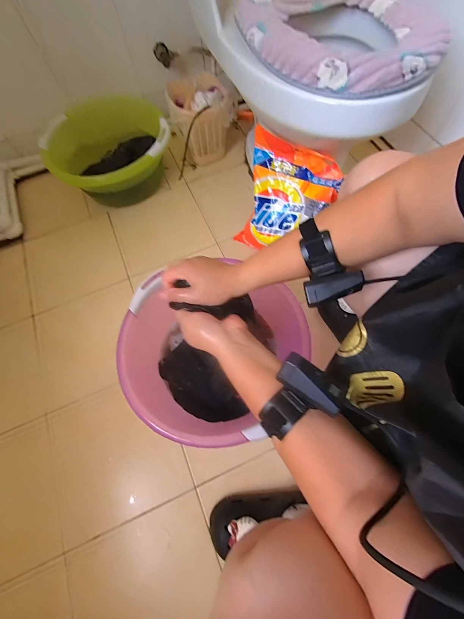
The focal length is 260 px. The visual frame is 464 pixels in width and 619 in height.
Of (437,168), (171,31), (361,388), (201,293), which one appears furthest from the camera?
(171,31)

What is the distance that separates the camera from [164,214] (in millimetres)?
965

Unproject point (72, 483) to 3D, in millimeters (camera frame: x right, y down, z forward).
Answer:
(-362, 396, 601)

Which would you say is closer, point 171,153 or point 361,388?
point 361,388

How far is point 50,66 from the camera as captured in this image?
2.871ft

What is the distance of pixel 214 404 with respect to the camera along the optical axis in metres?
0.59

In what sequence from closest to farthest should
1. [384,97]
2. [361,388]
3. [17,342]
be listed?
[361,388]
[384,97]
[17,342]

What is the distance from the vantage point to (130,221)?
0.95 m

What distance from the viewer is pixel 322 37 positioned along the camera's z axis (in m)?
0.69

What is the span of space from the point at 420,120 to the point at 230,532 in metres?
1.25

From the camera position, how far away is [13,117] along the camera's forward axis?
94.2 centimetres

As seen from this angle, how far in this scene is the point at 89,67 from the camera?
2.999 feet

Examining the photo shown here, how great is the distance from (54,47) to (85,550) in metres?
1.39

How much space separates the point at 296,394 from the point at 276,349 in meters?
0.37

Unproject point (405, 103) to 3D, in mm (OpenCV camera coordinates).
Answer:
(313, -373, 479)

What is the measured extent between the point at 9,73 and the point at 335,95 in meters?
1.07

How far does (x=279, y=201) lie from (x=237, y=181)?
1.160 feet

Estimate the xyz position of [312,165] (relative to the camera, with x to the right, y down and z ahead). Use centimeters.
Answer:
(20.3, -36.3, 66.6)

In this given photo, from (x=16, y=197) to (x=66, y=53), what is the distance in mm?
519

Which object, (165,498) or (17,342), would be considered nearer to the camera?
(165,498)

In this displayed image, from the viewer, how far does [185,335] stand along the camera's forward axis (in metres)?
0.35

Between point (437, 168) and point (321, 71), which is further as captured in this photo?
point (321, 71)

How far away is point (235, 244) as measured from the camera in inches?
33.49
